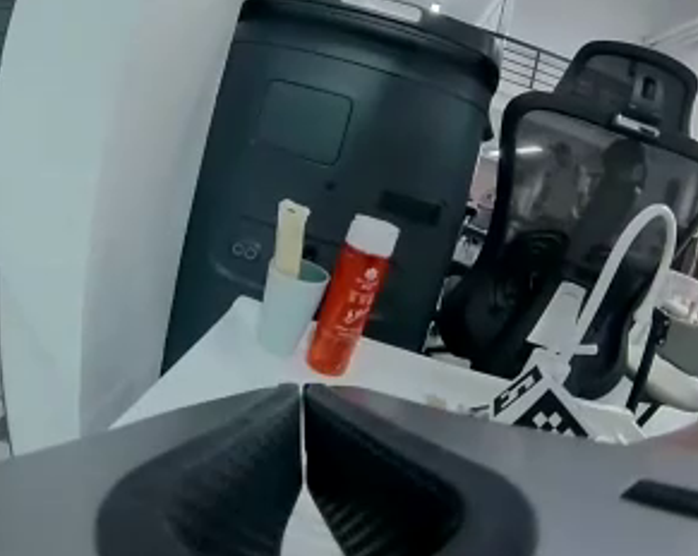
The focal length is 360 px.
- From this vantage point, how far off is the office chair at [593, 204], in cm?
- 71.0 centimeters.
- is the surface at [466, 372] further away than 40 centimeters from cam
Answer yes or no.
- Yes.
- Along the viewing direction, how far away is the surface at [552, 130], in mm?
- 681 millimeters.
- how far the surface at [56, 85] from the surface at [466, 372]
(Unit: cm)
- 68.5 centimeters.
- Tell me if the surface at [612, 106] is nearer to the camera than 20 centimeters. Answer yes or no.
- No.
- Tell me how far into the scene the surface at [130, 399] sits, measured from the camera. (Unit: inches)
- 21.9 inches.
